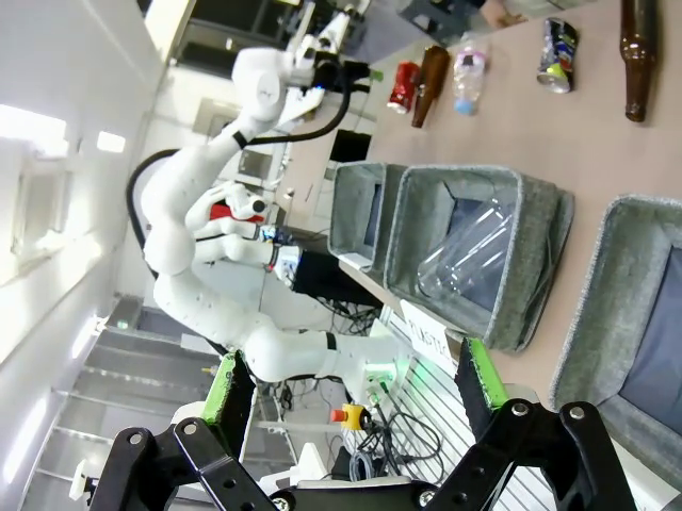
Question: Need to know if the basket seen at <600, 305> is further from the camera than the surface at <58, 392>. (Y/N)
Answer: N

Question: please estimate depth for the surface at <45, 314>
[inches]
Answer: That's 107.3 in.

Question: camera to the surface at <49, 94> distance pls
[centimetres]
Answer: I'd say 208.7 cm.

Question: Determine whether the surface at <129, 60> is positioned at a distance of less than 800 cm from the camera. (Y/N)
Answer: Y

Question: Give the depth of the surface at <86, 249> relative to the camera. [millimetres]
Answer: Close to 3754 mm.

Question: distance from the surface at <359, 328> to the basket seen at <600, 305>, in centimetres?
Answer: About 224.1 cm apart.

